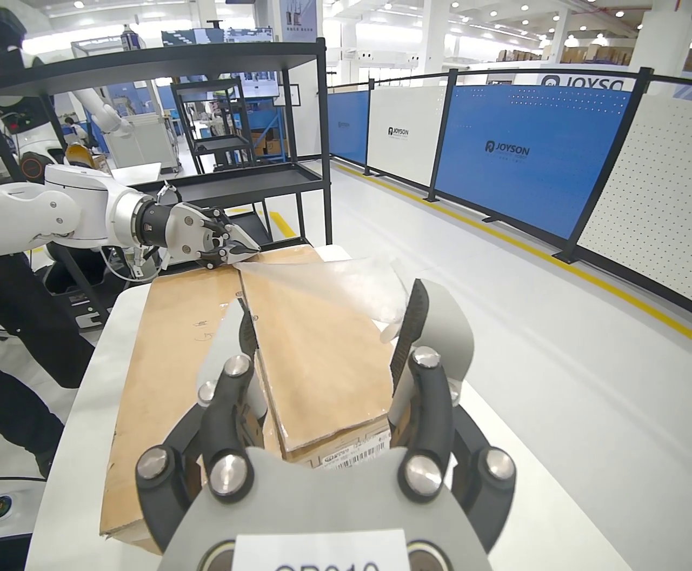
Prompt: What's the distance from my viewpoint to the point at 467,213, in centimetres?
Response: about 248.5 cm

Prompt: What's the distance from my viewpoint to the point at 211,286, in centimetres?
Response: about 33.6 cm

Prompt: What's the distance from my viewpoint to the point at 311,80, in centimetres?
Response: about 335.9 cm

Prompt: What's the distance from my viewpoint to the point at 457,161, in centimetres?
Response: about 240.5 cm

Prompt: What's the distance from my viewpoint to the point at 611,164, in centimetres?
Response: about 143.3 cm

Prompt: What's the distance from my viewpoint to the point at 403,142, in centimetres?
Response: about 290.0 cm

